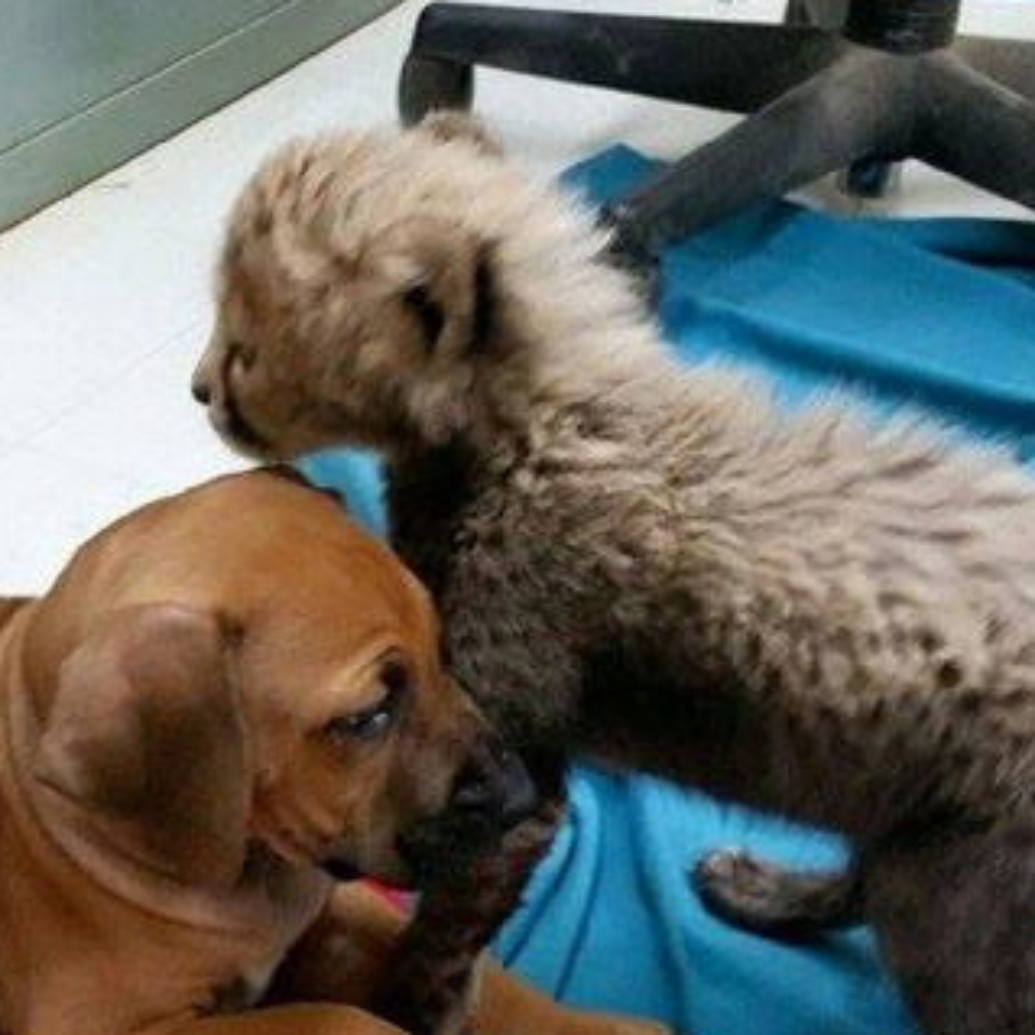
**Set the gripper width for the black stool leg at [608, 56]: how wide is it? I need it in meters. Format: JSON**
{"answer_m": 0.05}

